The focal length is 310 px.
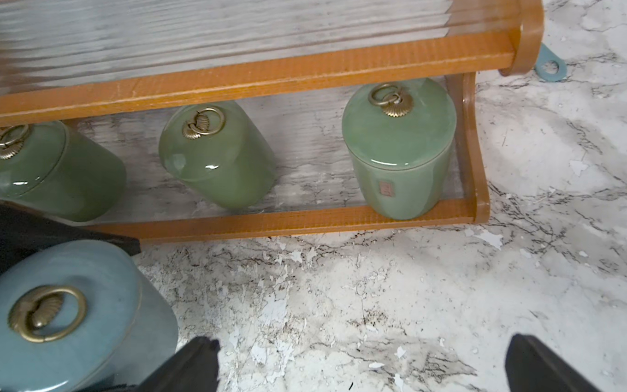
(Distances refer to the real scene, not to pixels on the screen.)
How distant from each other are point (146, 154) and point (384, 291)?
0.307 meters

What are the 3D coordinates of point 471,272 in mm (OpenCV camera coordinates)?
(138, 62, 255)

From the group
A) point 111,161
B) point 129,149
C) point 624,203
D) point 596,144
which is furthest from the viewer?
point 129,149

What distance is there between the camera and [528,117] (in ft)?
0.932

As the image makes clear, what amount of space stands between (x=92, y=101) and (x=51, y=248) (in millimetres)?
81

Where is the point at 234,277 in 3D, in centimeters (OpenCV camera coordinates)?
(-7.2, 7.1, 31.1)

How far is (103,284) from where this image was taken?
18.1 cm

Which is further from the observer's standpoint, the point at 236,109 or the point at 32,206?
the point at 32,206

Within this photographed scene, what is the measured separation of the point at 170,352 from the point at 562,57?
1.428 ft

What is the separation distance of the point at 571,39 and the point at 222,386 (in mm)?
474

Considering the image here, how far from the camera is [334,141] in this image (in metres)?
0.331

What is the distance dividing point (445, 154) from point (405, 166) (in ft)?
0.104

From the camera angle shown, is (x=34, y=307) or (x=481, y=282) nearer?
(x=34, y=307)

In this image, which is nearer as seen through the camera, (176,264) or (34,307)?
(34,307)

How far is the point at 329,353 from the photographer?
0.266 m

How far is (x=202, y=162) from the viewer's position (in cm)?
24.5

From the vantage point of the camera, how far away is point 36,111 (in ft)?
0.692

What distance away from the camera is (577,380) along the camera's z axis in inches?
2.68

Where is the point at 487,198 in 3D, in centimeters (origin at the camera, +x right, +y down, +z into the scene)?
(14.0, 0.2, 23.3)

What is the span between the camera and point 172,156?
0.826ft

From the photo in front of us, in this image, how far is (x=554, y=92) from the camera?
0.937 ft

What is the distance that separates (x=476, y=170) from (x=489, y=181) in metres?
0.048

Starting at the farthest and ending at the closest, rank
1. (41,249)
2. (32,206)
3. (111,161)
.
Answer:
(111,161) → (32,206) → (41,249)
